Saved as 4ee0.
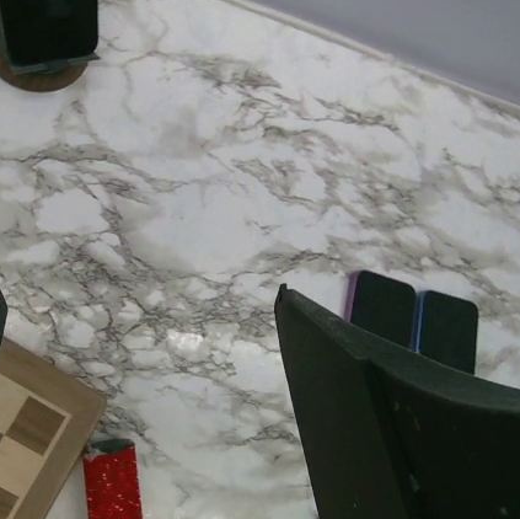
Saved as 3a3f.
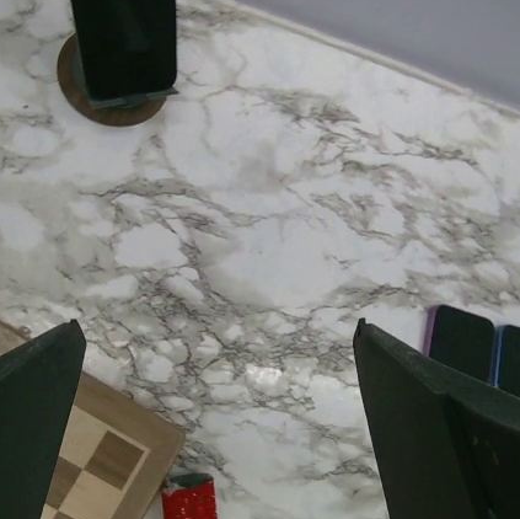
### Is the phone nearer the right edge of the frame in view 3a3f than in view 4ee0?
yes

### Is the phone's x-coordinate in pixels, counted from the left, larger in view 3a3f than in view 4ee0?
yes

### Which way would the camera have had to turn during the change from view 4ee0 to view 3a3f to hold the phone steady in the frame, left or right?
right

